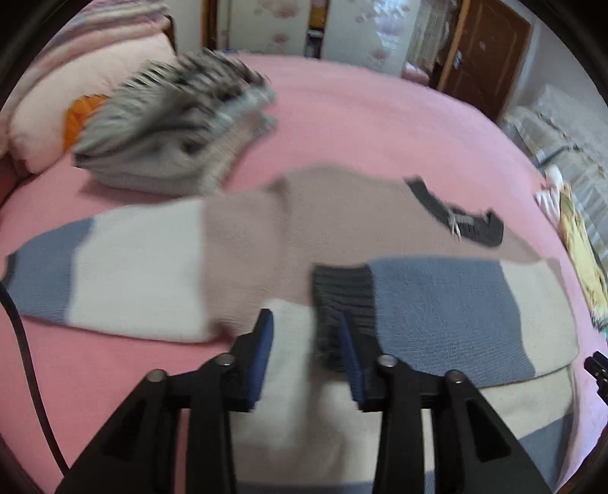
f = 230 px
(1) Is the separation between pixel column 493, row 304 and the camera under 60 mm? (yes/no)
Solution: no
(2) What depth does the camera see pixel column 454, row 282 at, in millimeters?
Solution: 169 mm
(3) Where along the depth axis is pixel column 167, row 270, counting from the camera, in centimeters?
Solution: 15.8 cm
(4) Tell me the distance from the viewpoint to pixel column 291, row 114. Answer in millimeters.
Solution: 371 mm
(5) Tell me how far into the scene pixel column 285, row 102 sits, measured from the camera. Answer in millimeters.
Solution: 414 mm
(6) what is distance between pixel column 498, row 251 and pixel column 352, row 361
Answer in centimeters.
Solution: 26.4 cm
